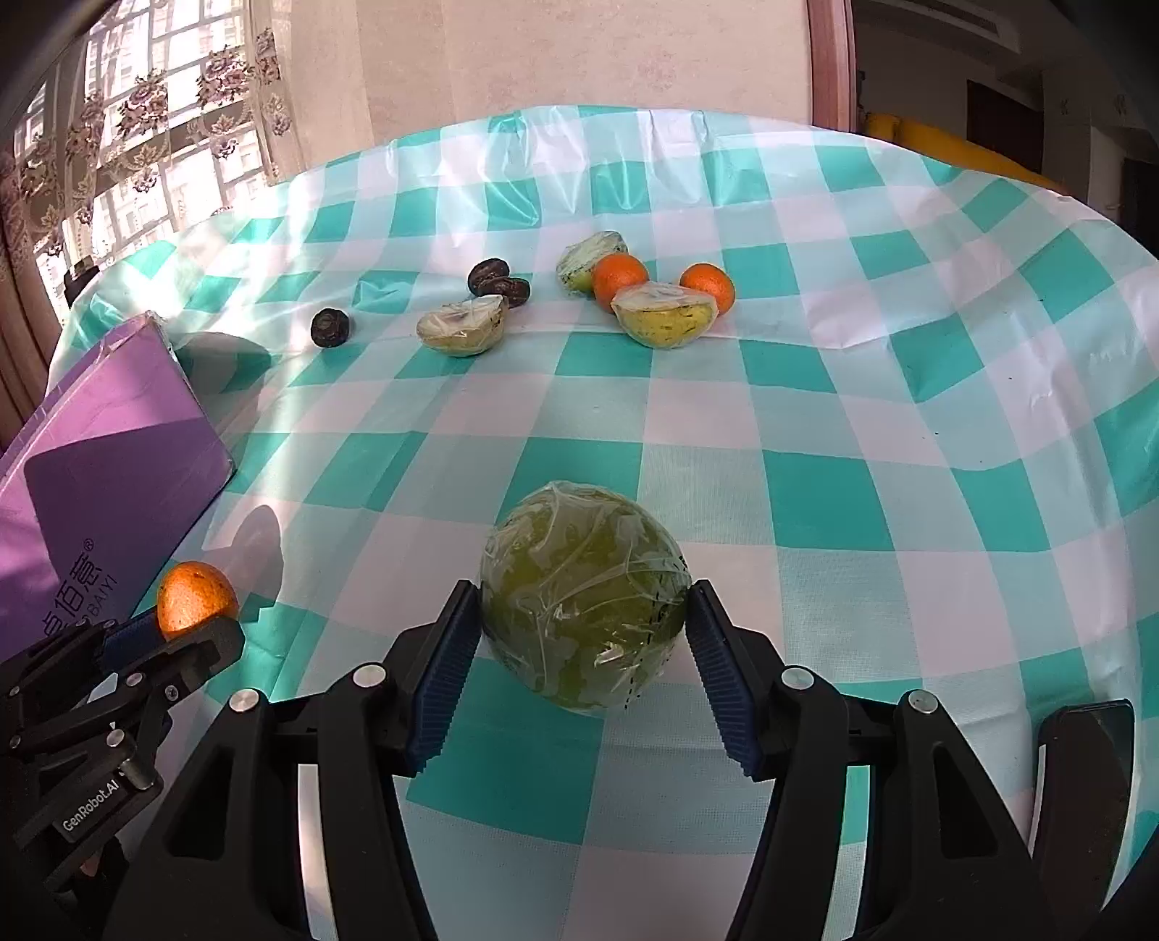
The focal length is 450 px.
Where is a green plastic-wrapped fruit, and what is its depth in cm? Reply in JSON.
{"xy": [585, 583], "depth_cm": 9.6}
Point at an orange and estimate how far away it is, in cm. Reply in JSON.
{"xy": [706, 279], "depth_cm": 27.1}
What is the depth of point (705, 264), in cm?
27.6
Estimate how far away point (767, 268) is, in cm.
30.2
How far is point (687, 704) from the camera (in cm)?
12.3
